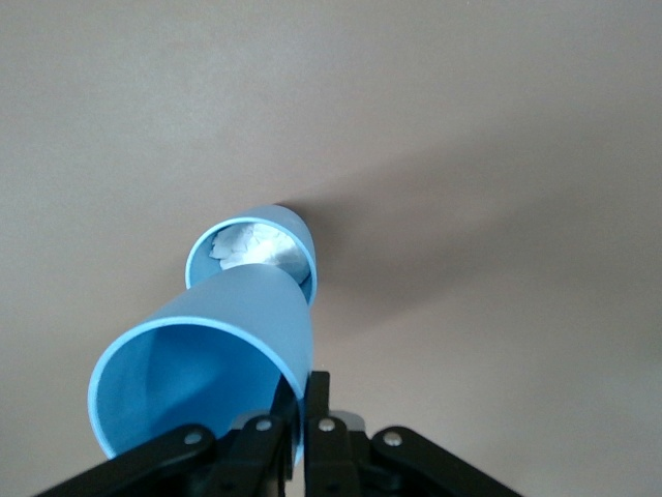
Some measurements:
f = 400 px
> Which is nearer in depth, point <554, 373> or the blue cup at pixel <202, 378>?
The blue cup at pixel <202, 378>.
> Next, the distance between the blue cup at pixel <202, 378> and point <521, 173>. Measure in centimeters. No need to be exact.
28 cm.
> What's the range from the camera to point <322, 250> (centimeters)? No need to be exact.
34 cm.
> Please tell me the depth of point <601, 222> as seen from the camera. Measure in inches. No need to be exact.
13 in.
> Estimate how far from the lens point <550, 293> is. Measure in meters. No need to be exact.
0.35 m.
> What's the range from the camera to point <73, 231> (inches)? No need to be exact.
13 in.
